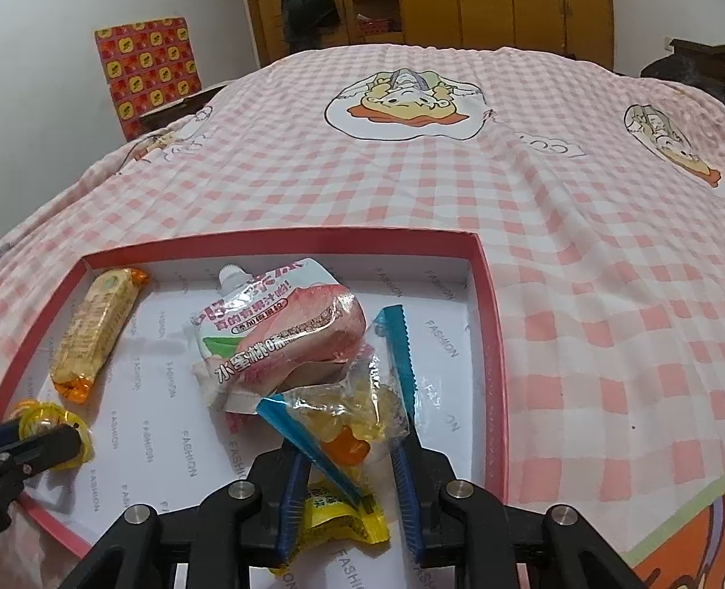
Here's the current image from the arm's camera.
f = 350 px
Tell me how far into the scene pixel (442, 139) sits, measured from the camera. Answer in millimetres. 391 millimetres
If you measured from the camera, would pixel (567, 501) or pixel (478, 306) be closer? pixel (567, 501)
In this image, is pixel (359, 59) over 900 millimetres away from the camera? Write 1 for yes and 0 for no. 0
